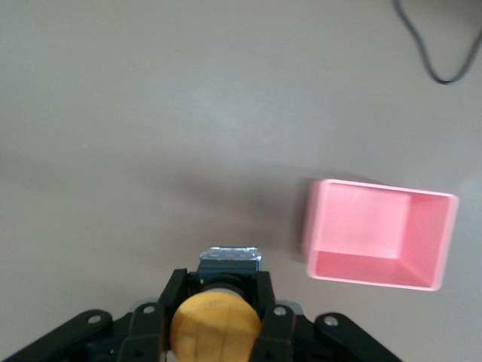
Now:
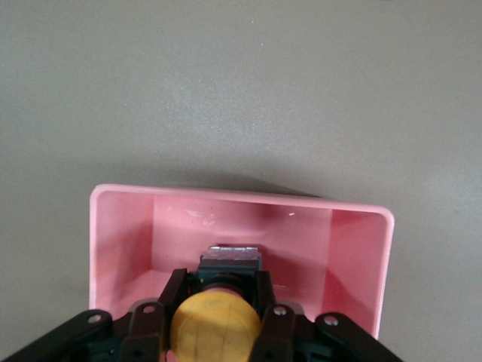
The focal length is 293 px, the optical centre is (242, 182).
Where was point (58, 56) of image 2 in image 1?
[265, 104]
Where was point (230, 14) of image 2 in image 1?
[362, 86]
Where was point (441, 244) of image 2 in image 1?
[465, 217]
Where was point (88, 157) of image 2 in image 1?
[276, 161]
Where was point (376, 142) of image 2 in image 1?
[434, 159]
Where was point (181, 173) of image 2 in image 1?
[328, 172]
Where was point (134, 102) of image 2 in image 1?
[305, 131]
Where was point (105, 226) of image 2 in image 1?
[322, 197]
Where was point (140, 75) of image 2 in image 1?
[310, 117]
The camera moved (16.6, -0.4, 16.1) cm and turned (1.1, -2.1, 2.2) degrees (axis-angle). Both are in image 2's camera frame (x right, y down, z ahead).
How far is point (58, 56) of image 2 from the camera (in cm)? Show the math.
Same point in image 1: (265, 104)
Lens distortion: small
With the camera's turn undone = (265, 104) rotated by (-1.1, 2.1, -2.2) degrees = (273, 109)
Parallax in x = 273 - 58 = 215 px
Pixels from centre = 273 - 242 = 31 px
Depth = (focal length * move right - pixels from centre * move ahead) / parallax = (293 * 16.6 - 31 * 16.1) / 215 = (4863.8 - 499.1) / 215 = 4364.7 / 215 = 20.3 cm
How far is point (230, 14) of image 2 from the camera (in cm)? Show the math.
Same point in image 1: (362, 86)
Lens distortion: small
With the camera's turn undone = (362, 86) rotated by (-1.1, 2.1, -2.2) degrees = (370, 86)
Parallax in x = 370 - 230 = 140 px
Pixels from centre = 370 - 242 = 128 px
Depth = (focal length * move right - pixels from centre * move ahead) / parallax = (293 * 16.6 - 128 * 16.1) / 140 = (4863.8 - 2060.8) / 140 = 2803 / 140 = 20.0 cm
